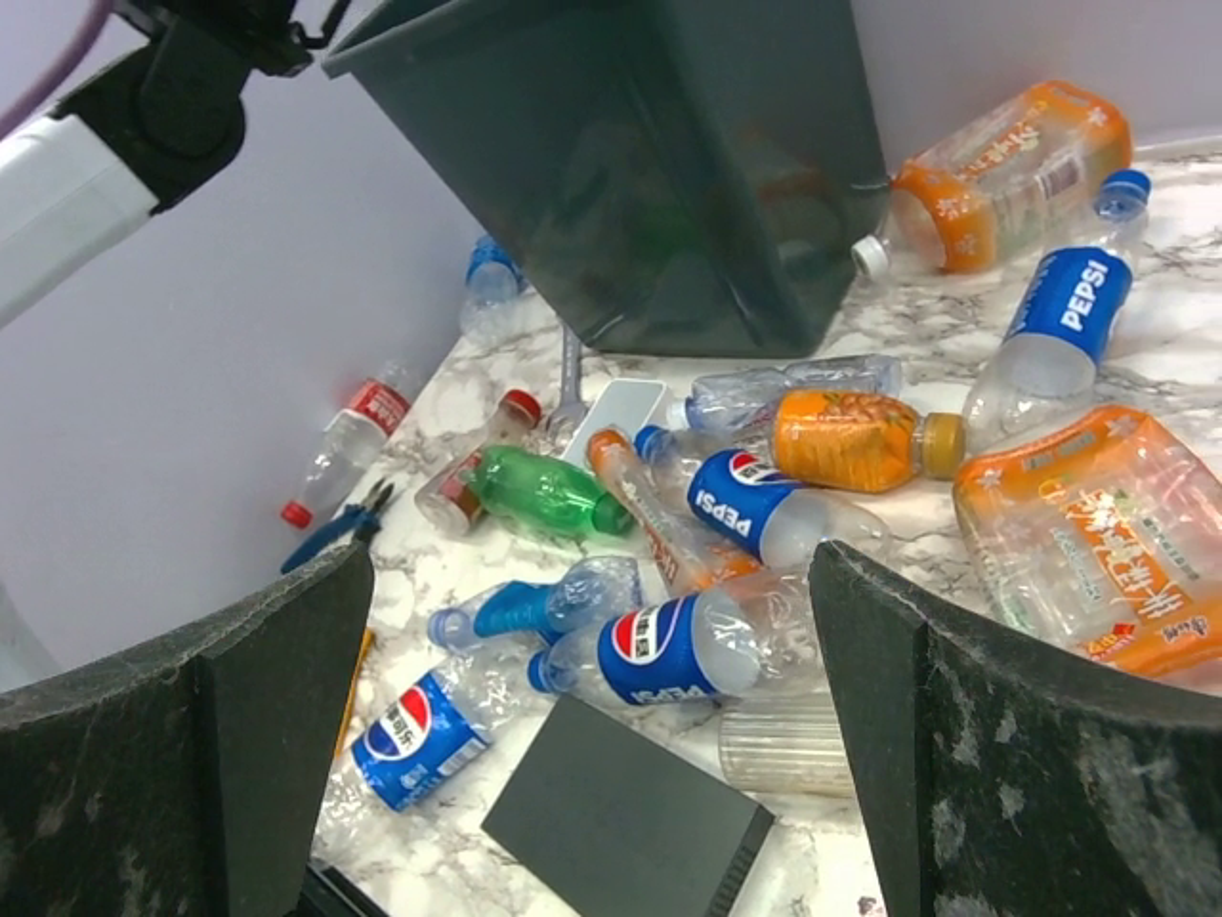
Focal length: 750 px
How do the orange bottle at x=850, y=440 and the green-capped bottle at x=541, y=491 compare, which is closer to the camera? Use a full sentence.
Of the orange bottle at x=850, y=440 and the green-capped bottle at x=541, y=491, the shallower in depth is the orange bottle.
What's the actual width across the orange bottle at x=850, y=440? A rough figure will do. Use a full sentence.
The span of the orange bottle at x=850, y=440 from edge to edge is 6 centimeters.
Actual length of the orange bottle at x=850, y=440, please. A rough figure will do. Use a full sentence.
Based on the photo, the length of the orange bottle at x=850, y=440 is estimated at 12 centimeters.
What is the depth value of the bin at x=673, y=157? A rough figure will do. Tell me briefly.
The bin at x=673, y=157 is at a depth of 47 centimeters.
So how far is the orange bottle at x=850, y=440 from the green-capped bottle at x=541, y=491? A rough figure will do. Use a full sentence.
From the orange bottle at x=850, y=440 to the green-capped bottle at x=541, y=491 it is 25 centimeters.
